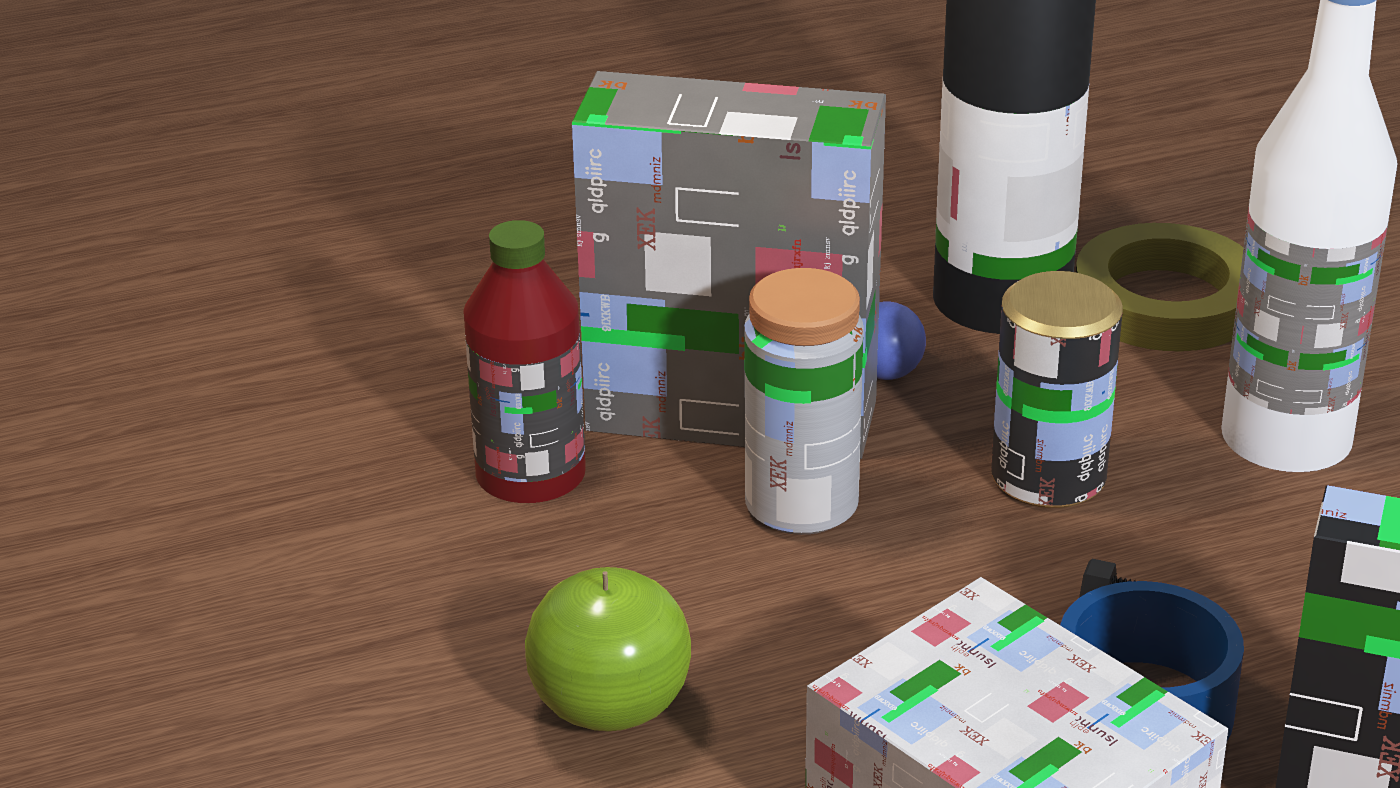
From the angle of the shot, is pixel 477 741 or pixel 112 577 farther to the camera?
pixel 112 577

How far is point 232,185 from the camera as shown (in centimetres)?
178.9

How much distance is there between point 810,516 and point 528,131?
51.4 cm

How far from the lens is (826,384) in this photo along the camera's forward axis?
1393 millimetres

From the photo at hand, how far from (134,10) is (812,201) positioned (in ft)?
2.63

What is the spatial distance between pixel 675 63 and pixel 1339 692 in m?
0.88

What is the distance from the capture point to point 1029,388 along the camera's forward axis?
4.688ft

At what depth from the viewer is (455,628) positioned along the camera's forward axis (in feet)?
4.56

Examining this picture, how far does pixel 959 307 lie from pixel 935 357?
0.04 metres

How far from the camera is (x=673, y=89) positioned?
1452 millimetres

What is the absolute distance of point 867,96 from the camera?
1.44 meters

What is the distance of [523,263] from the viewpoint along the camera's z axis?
1.41 m

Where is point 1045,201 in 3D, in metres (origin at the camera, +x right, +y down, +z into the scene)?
(0.209, -0.116, 1.573)

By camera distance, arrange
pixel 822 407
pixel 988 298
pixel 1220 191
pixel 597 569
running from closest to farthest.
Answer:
1. pixel 597 569
2. pixel 822 407
3. pixel 988 298
4. pixel 1220 191

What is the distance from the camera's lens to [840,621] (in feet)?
4.57

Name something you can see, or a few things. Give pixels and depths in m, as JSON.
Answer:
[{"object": "bottle", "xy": [524, 372], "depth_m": 1.432}, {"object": "jar", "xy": [803, 400], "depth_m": 1.397}]

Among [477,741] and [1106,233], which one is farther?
[1106,233]

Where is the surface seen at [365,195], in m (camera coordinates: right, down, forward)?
(-0.228, -0.136, 1.776)
